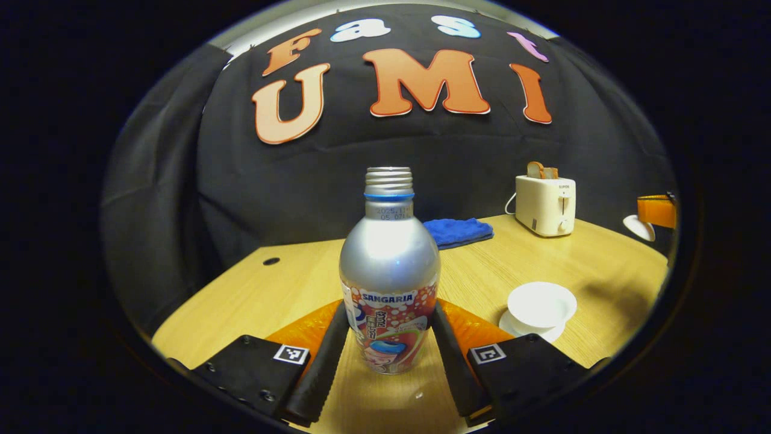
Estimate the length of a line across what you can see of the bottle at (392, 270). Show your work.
Physical size: about 5.5 cm
Edges: (340, 270), (440, 270)
Apparent size = 440 - 340 = 100 px
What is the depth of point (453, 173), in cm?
55.3
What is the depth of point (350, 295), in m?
0.101
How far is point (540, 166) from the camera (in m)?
0.402
